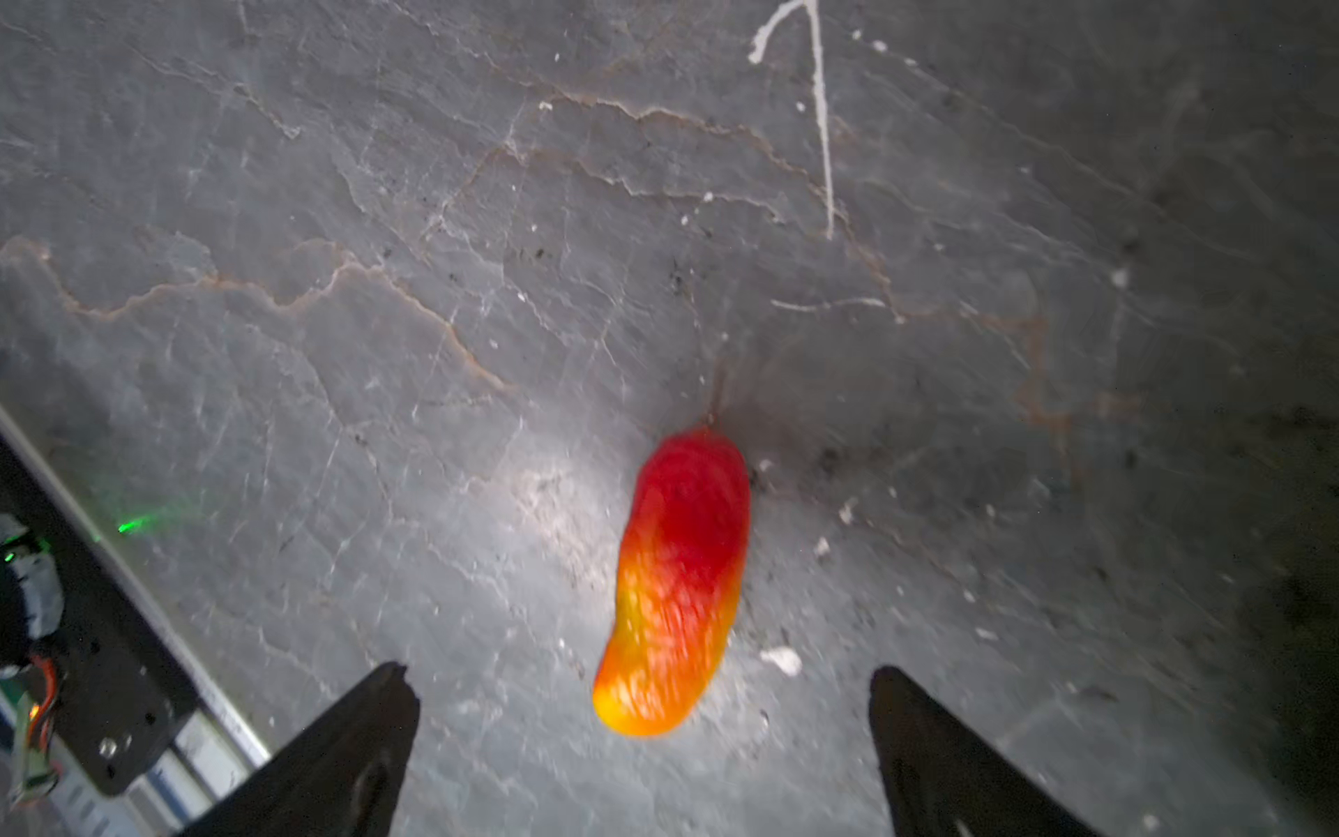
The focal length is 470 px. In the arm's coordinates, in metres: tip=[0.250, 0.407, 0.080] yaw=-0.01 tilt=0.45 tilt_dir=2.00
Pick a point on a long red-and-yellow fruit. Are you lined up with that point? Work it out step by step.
Long red-and-yellow fruit: pixel (685, 538)
Spot straight below the gripper: (679, 619)
Gap right in the image ≈ 0.002 m
Gap up in the image ≈ 0.020 m
Image right, in the arm's axes = (cos(yaw), sin(yaw)) = (cos(-0.01), sin(-0.01)) = (1.000, -0.010)
Image up, in the arm's axes = (-sin(yaw), cos(yaw)) = (0.010, 1.000)
Move = gap right × image right + gap up × image up = 0.002 × (1.000, -0.010) + 0.020 × (0.010, 1.000) = (0.002, 0.020) m
New position = tip + move = (0.250, 0.407) + (0.002, 0.020) = (0.252, 0.427) m
Distance to move = √(0.002² + 0.020²) = 0.02010 m
Lined up (within 0.02 m)? 0.02010 ≥ 0.02, so no
